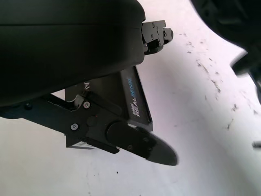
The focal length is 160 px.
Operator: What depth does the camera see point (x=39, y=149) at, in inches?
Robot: ~9.1 inches
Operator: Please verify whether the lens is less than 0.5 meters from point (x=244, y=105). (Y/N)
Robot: Y
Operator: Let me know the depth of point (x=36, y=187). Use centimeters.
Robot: ~21.2 centimeters
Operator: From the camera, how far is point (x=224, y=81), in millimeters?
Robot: ~241 millimeters
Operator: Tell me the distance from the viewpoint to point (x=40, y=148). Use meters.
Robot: ~0.231 meters
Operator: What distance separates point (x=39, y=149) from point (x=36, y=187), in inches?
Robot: ~1.9 inches
